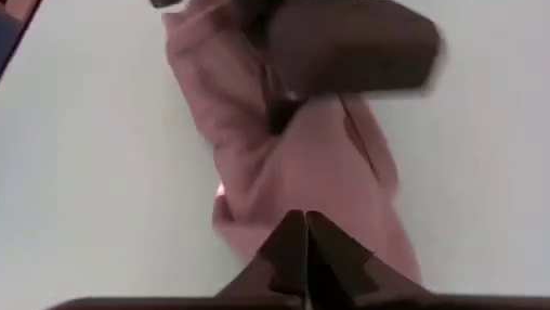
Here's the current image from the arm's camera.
More than 50cm between the camera and point (220, 64)? Return a boolean. false
Which is at a greater distance from the camera, point (401, 198) or point (22, 153)? point (22, 153)
Could you estimate how far point (520, 265) is from the camera? 21.0cm
Looking at this photo, what's the depth of point (36, 235)? 29.8cm
how far is it point (36, 235) to point (220, 64) 22.6cm
What is the distance between the camera and point (536, 136)? 23.2cm
How far would I have to move to get from point (520, 265) to point (536, 136) in a straight line? 8.5cm
